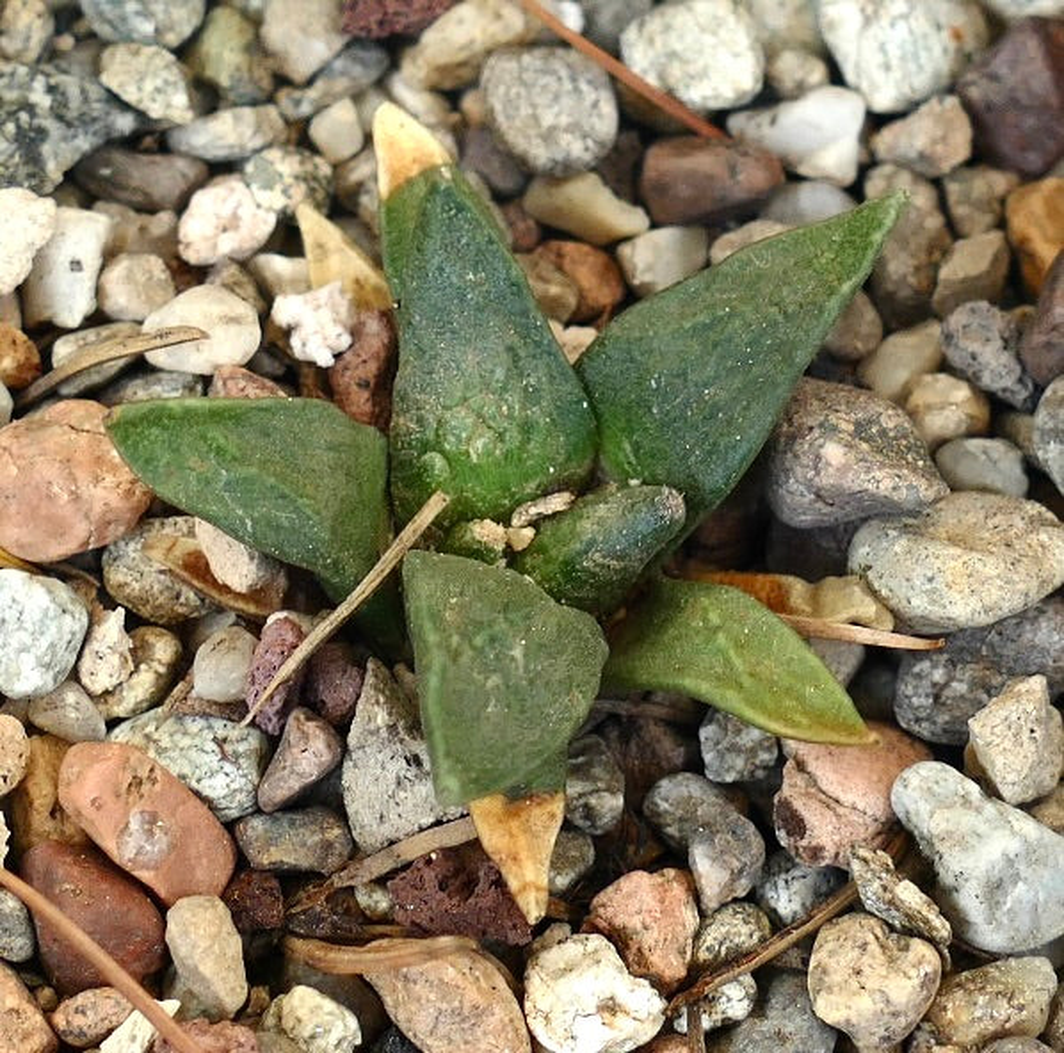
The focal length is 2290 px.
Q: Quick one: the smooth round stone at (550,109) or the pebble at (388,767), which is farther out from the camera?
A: The smooth round stone is the farther one.
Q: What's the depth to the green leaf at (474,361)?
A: Roughly 162 mm.
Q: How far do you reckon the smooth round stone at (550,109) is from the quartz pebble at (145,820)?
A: They're about 68 mm apart.
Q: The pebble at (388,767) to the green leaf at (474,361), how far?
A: Straight line: 29 mm.
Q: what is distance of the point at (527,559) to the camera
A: About 161 mm from the camera.
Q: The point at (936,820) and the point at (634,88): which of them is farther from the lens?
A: The point at (634,88) is more distant.
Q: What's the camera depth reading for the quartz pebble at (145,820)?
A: That's 159 mm.
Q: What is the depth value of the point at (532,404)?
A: About 163 mm from the camera.
